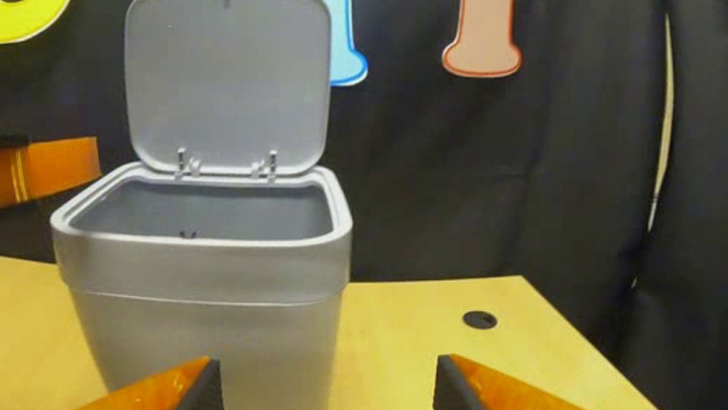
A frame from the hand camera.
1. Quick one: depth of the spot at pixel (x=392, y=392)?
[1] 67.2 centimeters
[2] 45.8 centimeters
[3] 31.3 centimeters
2
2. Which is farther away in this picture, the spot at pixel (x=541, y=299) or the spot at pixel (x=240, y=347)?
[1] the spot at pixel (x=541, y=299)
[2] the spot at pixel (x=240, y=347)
1
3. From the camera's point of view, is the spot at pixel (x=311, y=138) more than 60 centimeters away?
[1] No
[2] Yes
1
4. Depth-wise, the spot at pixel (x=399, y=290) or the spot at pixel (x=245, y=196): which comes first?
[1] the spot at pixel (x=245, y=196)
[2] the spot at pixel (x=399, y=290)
1
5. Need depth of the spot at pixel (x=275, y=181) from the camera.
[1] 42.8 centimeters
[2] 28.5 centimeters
1
